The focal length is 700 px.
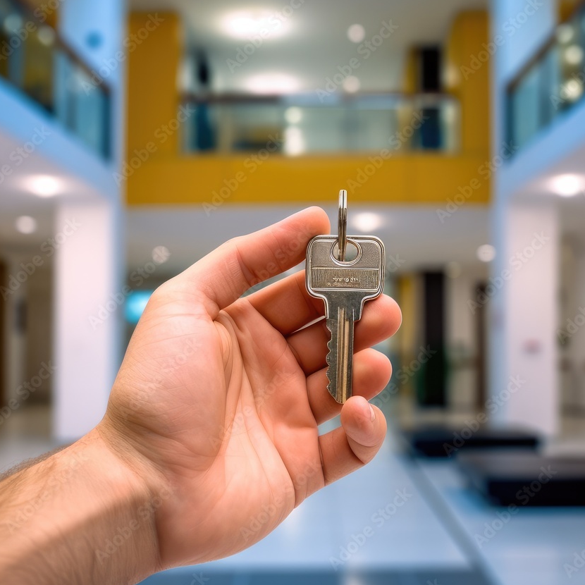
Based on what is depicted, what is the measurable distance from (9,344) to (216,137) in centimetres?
762

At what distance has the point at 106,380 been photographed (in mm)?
9594

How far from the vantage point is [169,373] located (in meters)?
1.39

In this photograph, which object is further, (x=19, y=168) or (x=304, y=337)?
(x=19, y=168)

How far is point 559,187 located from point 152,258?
10.2 metres

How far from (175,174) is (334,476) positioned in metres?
10.00

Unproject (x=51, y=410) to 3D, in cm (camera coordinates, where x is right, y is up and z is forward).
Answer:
(-494, -242, 1448)

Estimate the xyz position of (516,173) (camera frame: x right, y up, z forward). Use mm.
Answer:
(3019, 1606, 9360)

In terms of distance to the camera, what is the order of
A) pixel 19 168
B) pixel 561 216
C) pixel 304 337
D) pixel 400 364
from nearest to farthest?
pixel 304 337 < pixel 19 168 < pixel 561 216 < pixel 400 364

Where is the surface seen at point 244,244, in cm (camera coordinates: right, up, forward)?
(-10, 10, 144)

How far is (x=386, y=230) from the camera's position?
12.3 meters

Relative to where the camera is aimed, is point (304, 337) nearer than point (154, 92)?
Yes

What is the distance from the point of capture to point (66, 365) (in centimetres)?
956

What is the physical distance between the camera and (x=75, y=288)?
9.65 metres

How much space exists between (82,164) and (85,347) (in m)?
2.52

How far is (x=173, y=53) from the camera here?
40.2 feet

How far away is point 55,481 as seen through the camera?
4.12ft

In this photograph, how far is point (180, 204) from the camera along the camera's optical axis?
11.0 metres

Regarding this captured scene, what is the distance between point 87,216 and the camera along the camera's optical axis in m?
9.74

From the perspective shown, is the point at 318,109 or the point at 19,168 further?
the point at 318,109

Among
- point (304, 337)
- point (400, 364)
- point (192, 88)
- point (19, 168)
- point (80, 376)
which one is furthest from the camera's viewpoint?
point (400, 364)

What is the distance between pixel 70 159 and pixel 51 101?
67cm

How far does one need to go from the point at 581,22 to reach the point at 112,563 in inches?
307
